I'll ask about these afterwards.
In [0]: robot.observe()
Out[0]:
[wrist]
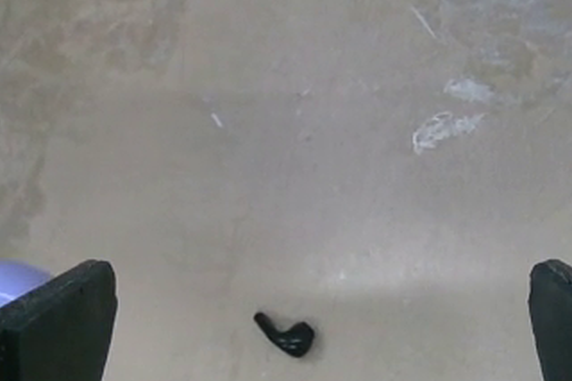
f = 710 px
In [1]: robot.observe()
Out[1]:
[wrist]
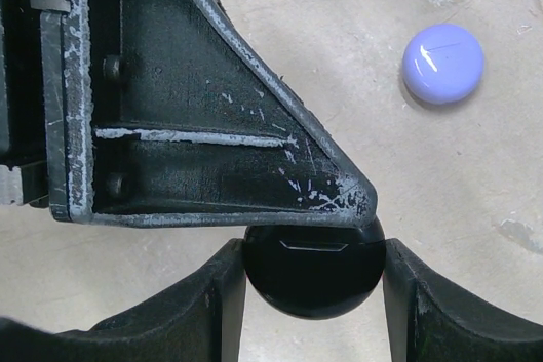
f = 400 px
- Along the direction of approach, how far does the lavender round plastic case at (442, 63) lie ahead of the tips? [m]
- Still 0.138 m.
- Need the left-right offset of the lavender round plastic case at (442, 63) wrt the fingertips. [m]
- Should be 0.077 m right.
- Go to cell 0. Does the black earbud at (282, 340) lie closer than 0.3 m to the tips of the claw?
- yep
